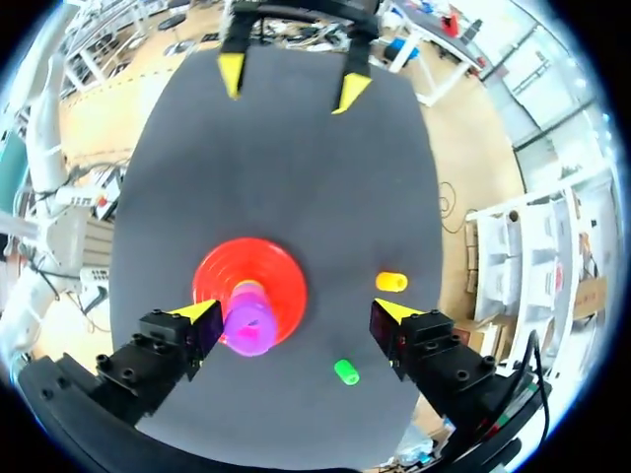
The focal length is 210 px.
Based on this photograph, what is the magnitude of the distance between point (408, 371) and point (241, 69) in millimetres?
209

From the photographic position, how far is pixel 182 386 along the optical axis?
25.9cm

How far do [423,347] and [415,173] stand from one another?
0.403 m

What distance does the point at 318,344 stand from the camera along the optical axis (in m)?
0.308

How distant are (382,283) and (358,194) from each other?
0.158 m

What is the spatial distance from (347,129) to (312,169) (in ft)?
0.397

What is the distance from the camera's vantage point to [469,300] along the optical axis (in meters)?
1.199

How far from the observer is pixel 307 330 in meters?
0.310

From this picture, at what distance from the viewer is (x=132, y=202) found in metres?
0.298

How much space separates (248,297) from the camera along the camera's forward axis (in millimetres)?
213

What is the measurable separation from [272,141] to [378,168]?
7.96 inches

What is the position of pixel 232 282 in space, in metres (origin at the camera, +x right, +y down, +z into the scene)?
(-0.103, 0.074, 0.281)

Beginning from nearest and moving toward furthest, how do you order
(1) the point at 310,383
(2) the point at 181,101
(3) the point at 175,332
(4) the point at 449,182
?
(3) the point at 175,332
(1) the point at 310,383
(2) the point at 181,101
(4) the point at 449,182

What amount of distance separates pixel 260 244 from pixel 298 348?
0.180 m

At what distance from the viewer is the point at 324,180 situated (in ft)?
1.147

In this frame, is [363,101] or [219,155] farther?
[363,101]

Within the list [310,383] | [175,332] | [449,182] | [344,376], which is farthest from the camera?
[449,182]

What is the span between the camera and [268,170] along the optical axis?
34.0 cm

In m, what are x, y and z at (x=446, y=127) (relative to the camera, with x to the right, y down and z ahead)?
(1.297, -0.943, 1.408)

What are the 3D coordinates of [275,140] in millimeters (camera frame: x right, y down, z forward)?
(-52, -163, 350)

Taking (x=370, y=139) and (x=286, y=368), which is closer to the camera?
(x=286, y=368)

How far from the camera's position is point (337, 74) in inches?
15.53

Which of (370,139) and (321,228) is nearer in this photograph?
(321,228)
